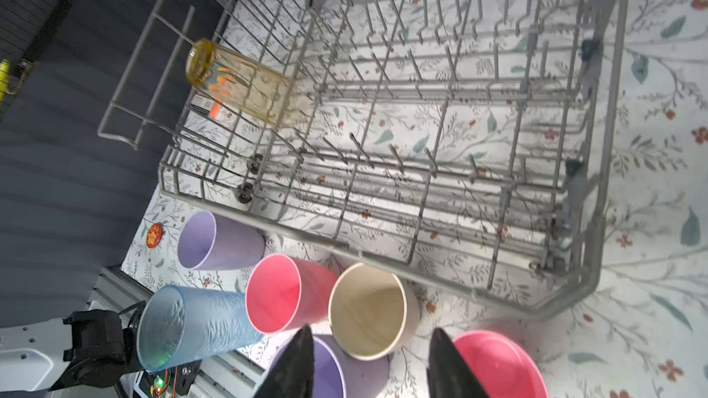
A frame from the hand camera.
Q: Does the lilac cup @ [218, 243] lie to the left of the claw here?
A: yes
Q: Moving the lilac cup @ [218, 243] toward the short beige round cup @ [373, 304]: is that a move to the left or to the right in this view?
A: right
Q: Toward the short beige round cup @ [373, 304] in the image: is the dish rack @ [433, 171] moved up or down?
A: down
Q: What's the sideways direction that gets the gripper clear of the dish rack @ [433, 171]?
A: left
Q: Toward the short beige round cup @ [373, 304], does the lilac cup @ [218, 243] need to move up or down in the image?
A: down
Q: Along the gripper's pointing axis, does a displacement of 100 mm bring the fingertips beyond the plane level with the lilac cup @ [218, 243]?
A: no
